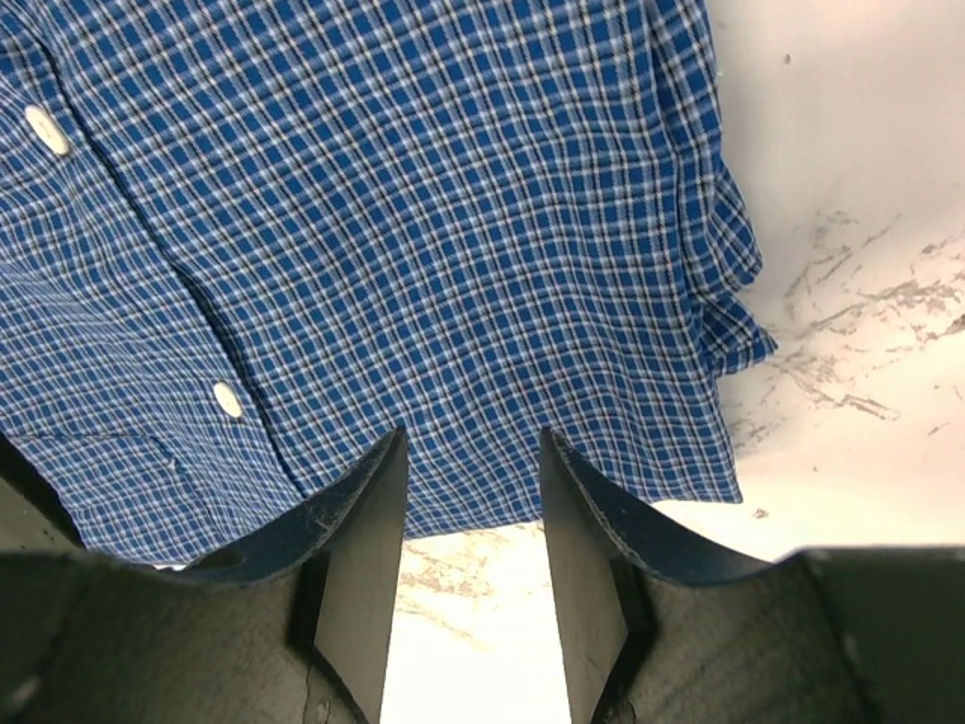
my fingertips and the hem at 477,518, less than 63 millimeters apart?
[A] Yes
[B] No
B
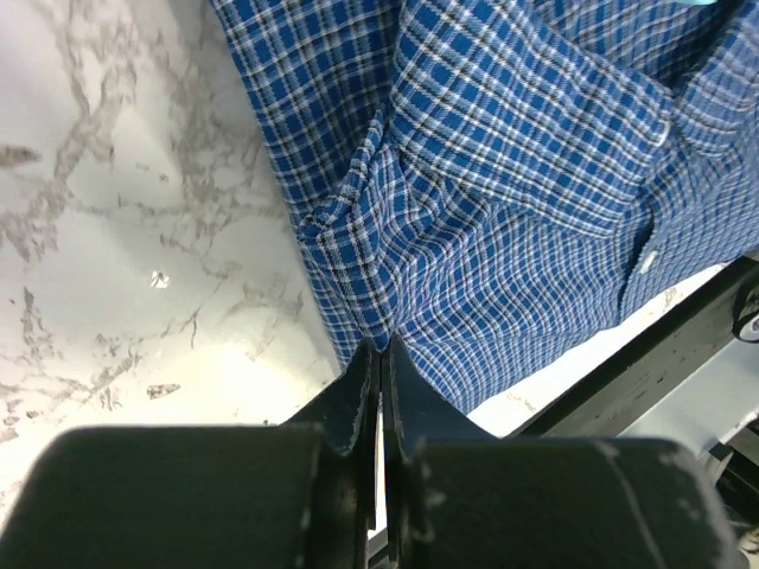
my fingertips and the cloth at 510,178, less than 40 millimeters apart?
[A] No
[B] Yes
A
